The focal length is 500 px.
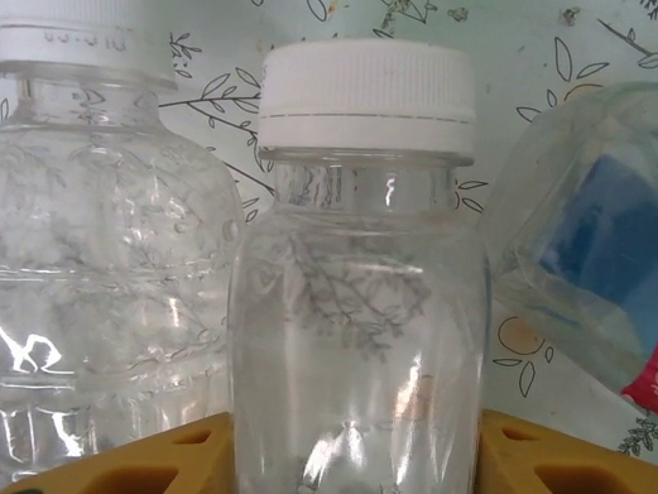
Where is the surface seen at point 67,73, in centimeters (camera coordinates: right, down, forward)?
(-4.5, -3.0, 8.8)

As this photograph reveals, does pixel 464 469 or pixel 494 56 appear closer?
pixel 464 469

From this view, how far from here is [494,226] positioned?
127 millimetres

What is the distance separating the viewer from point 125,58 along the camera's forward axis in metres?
0.090

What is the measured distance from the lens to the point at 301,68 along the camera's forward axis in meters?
0.077

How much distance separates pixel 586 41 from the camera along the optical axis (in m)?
0.116

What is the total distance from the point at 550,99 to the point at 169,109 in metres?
0.096

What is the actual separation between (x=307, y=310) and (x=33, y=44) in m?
0.065

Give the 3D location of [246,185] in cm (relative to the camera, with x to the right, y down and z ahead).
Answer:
(-2.1, -1.6, 13.3)

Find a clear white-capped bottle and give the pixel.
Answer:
(358, 320)

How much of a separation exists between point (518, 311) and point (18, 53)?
12.0 centimetres

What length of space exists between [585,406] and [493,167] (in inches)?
2.83

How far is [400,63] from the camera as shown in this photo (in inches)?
2.93

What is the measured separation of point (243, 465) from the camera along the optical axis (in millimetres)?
80

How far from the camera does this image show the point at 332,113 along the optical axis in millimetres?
76

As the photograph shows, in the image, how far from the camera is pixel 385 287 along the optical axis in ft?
0.254

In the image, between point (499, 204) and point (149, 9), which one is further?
point (499, 204)
